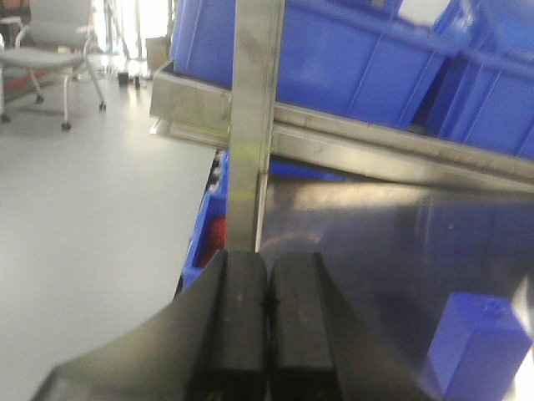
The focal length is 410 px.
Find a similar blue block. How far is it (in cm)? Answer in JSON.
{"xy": [481, 342], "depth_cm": 28.5}
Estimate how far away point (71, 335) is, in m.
1.233
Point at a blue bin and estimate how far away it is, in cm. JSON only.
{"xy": [482, 109], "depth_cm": 66.8}
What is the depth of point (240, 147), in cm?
60.7
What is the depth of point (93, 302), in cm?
133.6
